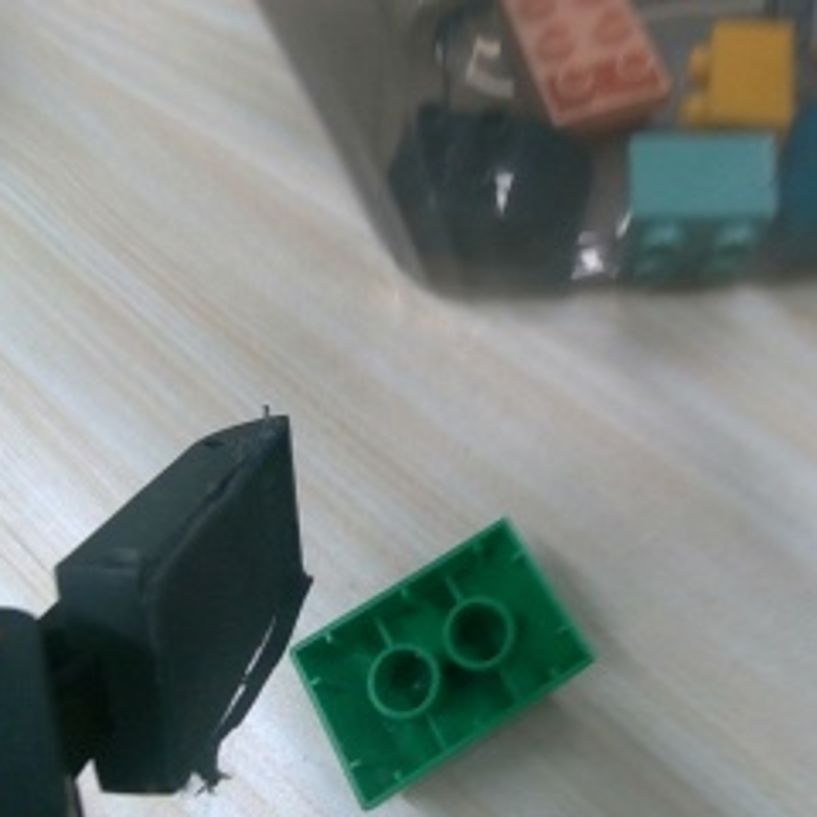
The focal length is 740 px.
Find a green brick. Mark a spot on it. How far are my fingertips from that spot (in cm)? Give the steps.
Where the fingertips would meet: at (571, 451), depth ≈ 11.2 cm
Green brick: at (444, 682), depth ≈ 13.8 cm
Ahead = object depth - fingertip depth = 13.8 - 11.2 = 2.6 cm
Right of the fingertips ≈ -2.2 cm
Down from the fingertips ≈ 4.5 cm
Total distance = √(ahead² + right² + down²) = √(2.6² + (-2.2)² + 4.5²) = 5.6 cm
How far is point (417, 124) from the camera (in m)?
0.134
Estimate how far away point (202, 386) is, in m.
0.190
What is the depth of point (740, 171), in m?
0.149
